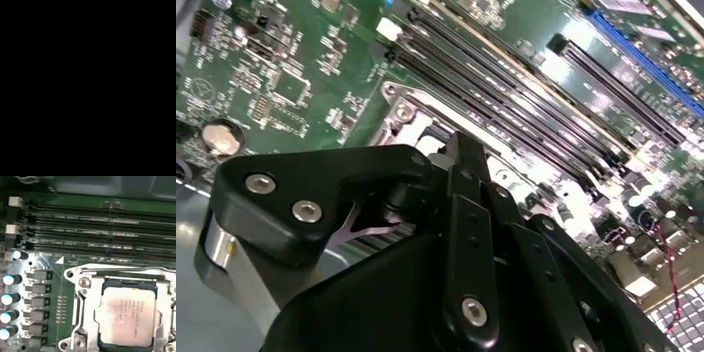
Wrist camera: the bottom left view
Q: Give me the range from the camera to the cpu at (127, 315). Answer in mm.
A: The camera is 182 millimetres from the cpu at (127, 315).
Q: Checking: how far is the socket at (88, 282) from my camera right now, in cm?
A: That's 18.9 centimetres.
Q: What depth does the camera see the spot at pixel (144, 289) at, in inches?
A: I'd estimate 7.2 inches.
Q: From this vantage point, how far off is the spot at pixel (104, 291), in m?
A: It's 0.186 metres away.
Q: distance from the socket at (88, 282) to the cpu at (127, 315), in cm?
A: They're about 3.9 centimetres apart.
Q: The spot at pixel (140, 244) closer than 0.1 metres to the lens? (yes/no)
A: no
